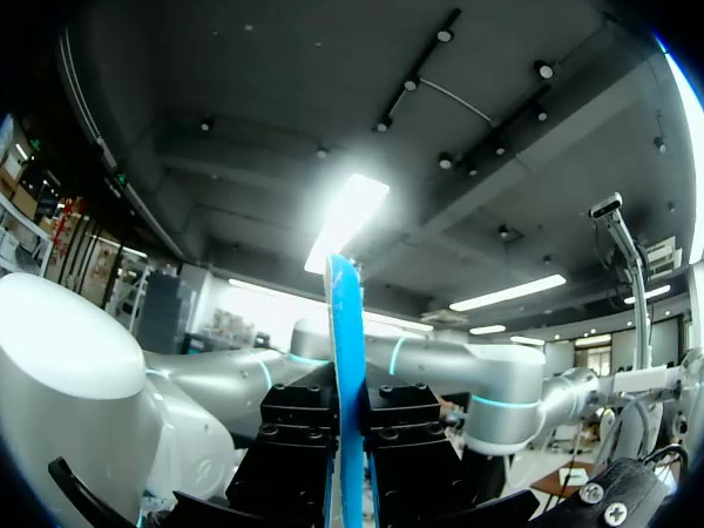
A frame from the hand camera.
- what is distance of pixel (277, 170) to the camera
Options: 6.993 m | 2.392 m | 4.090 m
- 2.392 m
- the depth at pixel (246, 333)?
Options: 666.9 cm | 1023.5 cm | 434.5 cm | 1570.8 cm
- 434.5 cm
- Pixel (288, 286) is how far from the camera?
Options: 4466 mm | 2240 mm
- 4466 mm
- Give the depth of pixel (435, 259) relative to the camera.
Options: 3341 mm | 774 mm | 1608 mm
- 3341 mm
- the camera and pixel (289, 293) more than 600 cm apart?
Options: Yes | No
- No
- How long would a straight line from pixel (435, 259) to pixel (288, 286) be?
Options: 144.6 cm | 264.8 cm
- 264.8 cm
